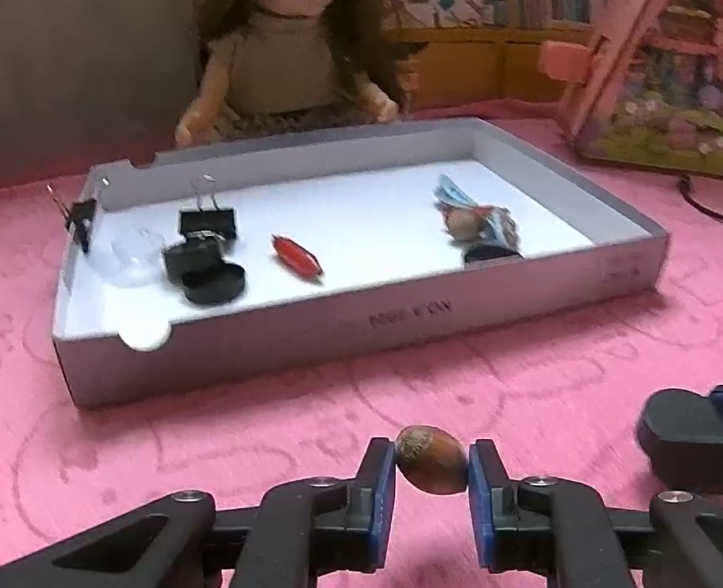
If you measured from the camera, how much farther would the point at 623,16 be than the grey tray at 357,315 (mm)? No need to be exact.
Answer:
Approximately 201 millimeters
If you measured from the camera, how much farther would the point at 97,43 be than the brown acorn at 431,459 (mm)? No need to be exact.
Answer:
Approximately 339 millimeters
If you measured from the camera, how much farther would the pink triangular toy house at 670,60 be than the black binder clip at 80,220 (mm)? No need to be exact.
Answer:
Approximately 127 millimeters
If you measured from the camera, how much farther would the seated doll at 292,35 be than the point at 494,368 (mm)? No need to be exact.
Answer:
Approximately 210 millimeters
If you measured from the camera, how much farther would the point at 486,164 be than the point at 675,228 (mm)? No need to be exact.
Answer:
Approximately 86 millimeters
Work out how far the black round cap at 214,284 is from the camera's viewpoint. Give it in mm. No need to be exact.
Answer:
Approximately 314 millimeters
